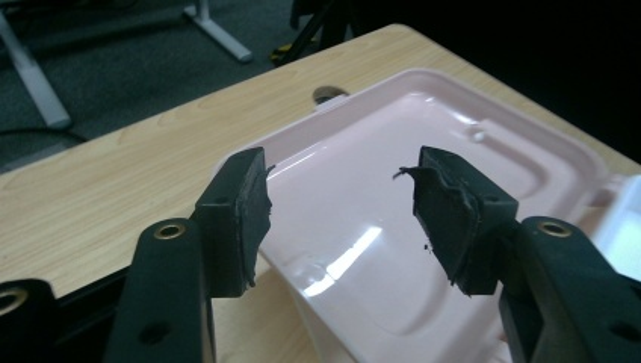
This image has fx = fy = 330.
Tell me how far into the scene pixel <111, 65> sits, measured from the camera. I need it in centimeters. 136.6
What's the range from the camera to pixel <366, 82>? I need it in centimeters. 44.2
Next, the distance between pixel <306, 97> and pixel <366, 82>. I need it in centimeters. 9.4
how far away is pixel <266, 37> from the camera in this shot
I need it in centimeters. 167.5
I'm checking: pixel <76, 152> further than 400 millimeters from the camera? No.
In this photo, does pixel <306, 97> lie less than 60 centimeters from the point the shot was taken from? Yes.
